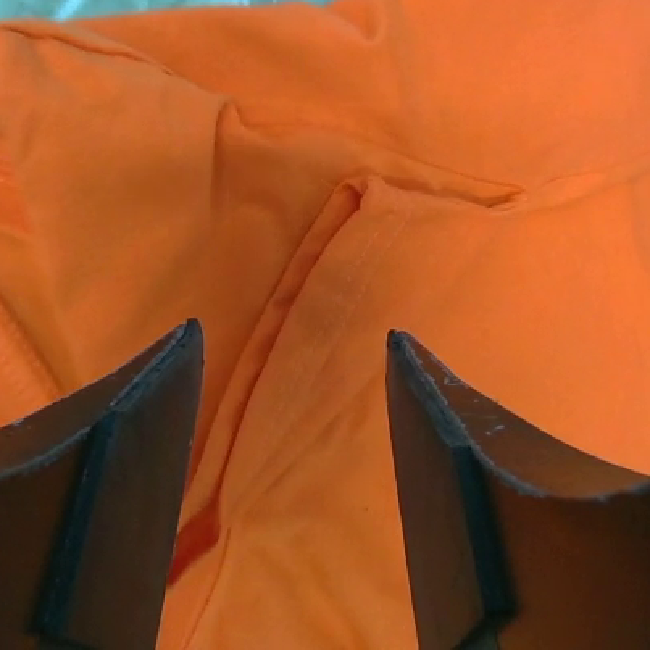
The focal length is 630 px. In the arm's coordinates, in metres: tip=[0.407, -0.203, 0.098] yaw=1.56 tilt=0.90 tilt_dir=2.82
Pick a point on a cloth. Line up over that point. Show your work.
Cloth: pixel (544, 157)
Where the gripper would land: (227, 311)
Error right in the image ~ 0.134 m
Error up in the image ~ 0.061 m
Image right, in the arm's axes = (cos(yaw), sin(yaw)) = (cos(1.56), sin(1.56)) = (0.011, 1.000)
Image up, in the arm's axes = (-sin(yaw), cos(yaw)) = (-1.000, 0.011)
Move = error right * image right + error up * image up = 0.134 * (0.011, 1.000) + 0.061 * (-1.000, 0.011) = (-0.060, 0.135) m
Target = tip + move = (0.407, -0.203) + (-0.060, 0.135) = (0.347, -0.068) m
Distance to move = sqrt((-0.060)**2 + 0.135**2) = 0.148 m
Lined up before moving (within 0.02 m)? 0.148 >= 0.02, so no
